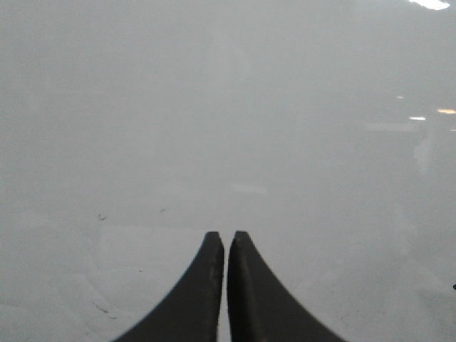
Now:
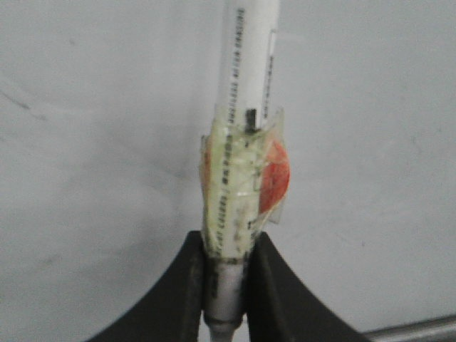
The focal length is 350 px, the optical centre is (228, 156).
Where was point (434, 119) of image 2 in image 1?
[353, 308]
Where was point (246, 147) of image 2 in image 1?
out of view
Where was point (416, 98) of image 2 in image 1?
[340, 296]
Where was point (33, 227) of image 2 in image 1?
out of view
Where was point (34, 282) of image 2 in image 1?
out of view
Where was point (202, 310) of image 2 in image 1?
on the gripper
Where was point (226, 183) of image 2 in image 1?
out of view
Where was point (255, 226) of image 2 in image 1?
out of view
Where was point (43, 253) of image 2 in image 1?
out of view
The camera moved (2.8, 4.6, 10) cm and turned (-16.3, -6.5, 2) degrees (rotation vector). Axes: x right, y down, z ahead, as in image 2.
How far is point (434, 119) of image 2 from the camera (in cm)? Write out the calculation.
Match in image 1: (353, 308)
Lens distortion: small
Corrected for the turn = (353, 308) rotated by (16.3, 6.5, -2) degrees = (392, 199)
Disparity in y = 199 − 119 = 80 px
Pixels from centre = 199 − 156 = 43 px
Depth = (focal length × move down − pixels from centre × move ahead) / disparity = (350 × 4.6 − 43 × 10) / 80 = (1610 − 430) / 80 = 1180 / 80 = 14.8 cm
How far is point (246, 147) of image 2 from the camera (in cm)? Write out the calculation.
Match in image 1: out of view, so can't triangulate
Estimated depth ≈ 8.5 cm
